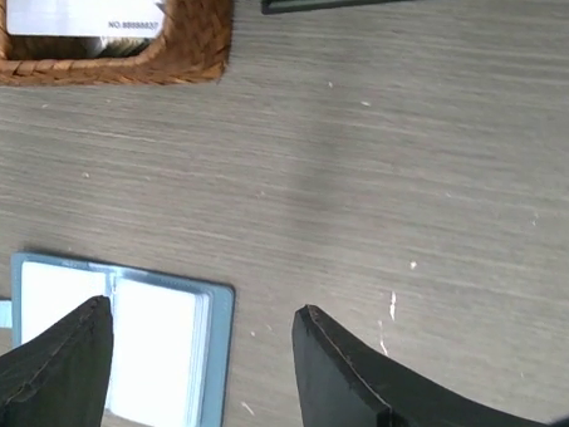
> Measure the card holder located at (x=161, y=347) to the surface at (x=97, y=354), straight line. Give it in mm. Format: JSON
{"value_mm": 223}
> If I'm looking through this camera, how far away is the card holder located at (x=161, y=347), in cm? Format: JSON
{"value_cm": 33.5}
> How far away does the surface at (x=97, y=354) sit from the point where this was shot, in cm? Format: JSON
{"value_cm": 12.1}
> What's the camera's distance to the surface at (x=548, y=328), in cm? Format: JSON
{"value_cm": 29.9}
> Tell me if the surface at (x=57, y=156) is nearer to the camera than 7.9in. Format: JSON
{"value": false}
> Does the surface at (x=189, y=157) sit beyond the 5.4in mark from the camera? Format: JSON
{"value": true}
